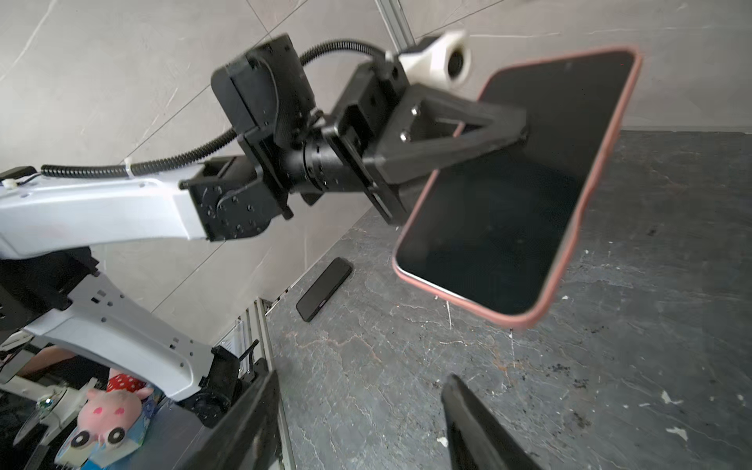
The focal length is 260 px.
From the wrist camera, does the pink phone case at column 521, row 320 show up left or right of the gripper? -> Right.
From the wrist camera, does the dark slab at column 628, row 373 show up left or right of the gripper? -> Right.
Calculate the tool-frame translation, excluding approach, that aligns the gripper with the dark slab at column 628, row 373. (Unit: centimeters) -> 26.0 centimeters right and 13.7 centimeters down.
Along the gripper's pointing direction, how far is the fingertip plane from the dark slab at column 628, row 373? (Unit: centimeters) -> 10.6 centimeters.
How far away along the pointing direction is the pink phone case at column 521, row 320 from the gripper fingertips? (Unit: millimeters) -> 12 millimeters.
